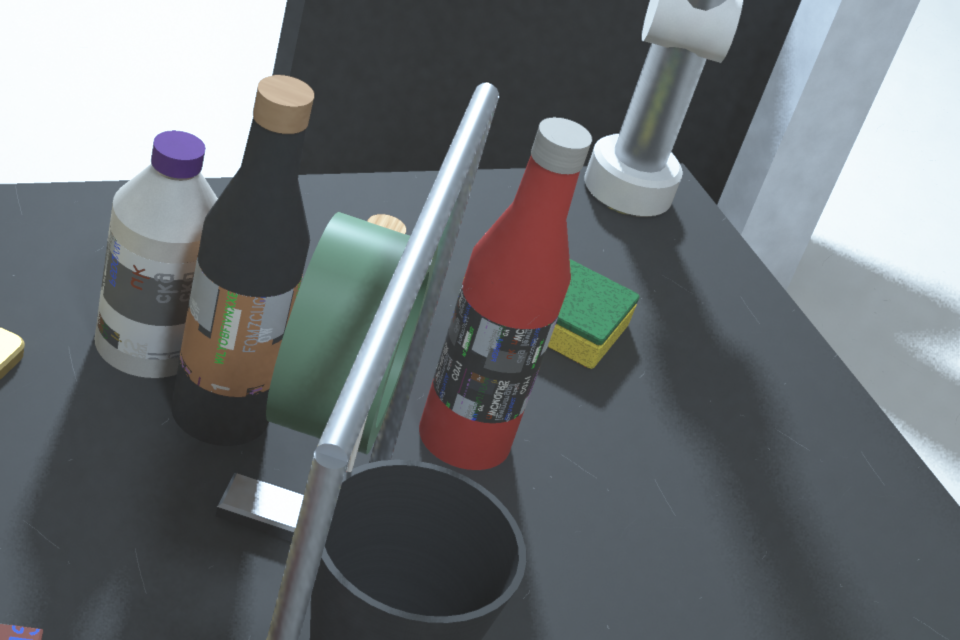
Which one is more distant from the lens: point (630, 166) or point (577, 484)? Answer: That would be point (630, 166).
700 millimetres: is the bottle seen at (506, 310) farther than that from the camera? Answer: yes
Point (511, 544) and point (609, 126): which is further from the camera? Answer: Point (609, 126), it's more distant.
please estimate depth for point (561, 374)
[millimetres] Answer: 1097 millimetres or so.
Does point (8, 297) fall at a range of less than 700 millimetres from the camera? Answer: no
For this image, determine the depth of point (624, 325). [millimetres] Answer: I'd say 1142 millimetres.
